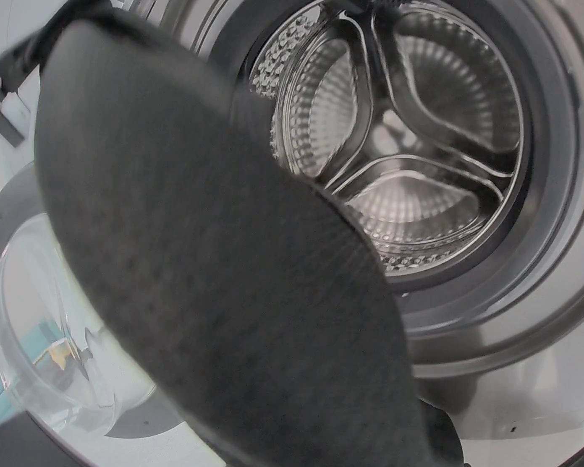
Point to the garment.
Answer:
(209, 255)

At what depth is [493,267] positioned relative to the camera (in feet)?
0.386

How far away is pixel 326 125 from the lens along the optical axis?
1.380 feet

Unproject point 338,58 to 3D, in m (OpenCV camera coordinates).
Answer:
(0.081, -0.348, 0.357)

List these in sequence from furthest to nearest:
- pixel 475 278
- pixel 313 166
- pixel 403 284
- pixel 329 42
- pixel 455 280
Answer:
pixel 313 166 > pixel 329 42 > pixel 403 284 > pixel 455 280 > pixel 475 278

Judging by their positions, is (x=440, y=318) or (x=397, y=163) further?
(x=397, y=163)

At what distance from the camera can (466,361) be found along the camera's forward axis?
145mm

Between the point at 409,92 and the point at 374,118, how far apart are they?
0.076 metres

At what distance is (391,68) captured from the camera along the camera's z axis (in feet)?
0.958

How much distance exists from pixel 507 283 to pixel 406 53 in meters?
0.383

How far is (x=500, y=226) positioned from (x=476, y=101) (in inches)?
10.60

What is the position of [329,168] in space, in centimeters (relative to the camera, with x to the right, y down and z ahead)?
(8.0, -14.2, 46.1)

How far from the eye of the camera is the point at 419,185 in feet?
1.206

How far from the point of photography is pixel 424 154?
334 mm

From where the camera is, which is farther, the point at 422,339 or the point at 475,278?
the point at 422,339

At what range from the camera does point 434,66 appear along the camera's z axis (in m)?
0.259

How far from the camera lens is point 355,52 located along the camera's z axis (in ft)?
1.041

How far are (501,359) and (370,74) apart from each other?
44.0 cm
